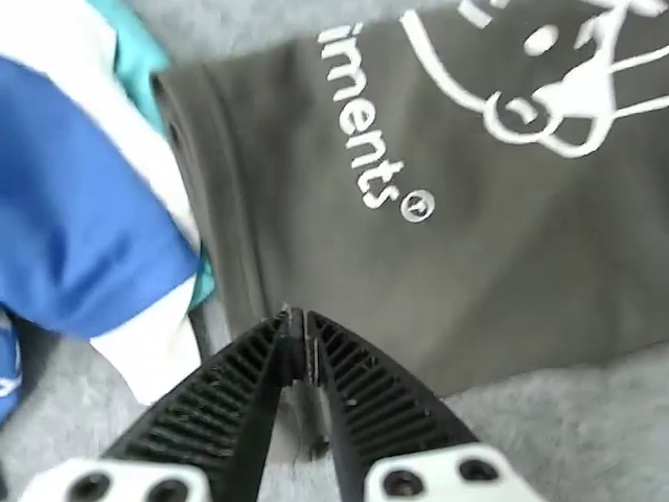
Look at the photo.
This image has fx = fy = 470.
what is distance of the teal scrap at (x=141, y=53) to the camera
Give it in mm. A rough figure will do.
As far as I can tell, the teal scrap at (x=141, y=53) is 187 millimetres from the camera.
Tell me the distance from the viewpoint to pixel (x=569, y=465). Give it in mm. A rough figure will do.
Pixel (x=569, y=465) has a depth from the camera of 205 millimetres.
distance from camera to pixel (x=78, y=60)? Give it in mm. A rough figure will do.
From the lens, pixel (x=78, y=60) is about 175 millimetres away.
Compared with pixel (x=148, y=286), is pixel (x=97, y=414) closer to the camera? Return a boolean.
False
